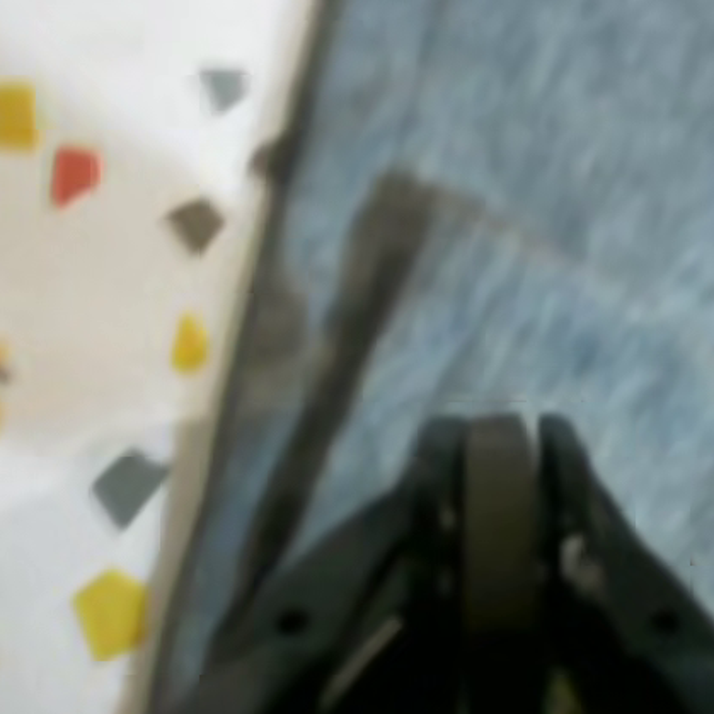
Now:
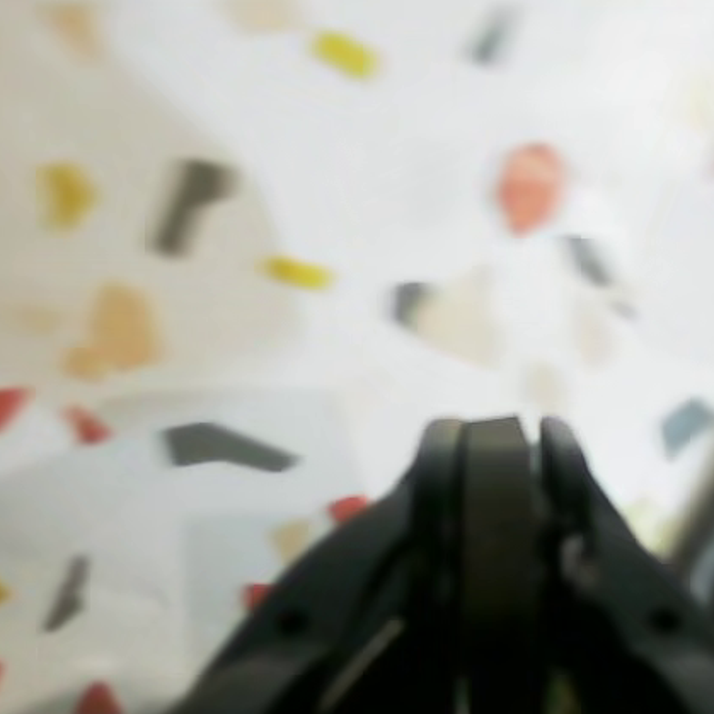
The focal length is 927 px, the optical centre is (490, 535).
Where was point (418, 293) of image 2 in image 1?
out of view
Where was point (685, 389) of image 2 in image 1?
[114, 444]
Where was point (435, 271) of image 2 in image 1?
out of view
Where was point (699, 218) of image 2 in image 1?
[53, 253]
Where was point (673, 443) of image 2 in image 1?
[121, 506]
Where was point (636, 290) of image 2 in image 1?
[2, 347]
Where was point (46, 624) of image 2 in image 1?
out of view
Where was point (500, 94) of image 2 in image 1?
out of view
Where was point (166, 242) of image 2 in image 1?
out of view
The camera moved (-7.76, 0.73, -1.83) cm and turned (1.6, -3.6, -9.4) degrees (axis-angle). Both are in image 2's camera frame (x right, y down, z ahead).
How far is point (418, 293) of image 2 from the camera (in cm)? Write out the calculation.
Same point in image 1: out of view, so can't triangulate
Depth by eye ≈ 14.0 cm
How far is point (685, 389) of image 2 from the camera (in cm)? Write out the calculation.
Same point in image 1: (114, 444)
Lens distortion: small
Without the rotation = (114, 444) rotated by (-1.6, 3.6, 9.4) degrees = (198, 418)
Shift in x = 198 − 685 = -487 px
Pixels from centre = 198 − 490 = -292 px
Depth = (focal length × move right − pixels from centre × move ahead) / shift = (927 × (-7.76) − (-292) × (-1.83)) / (-487) = (-7193.52 − 534.36) / (-487) = -7727.88 / (-487) = 15.9 cm
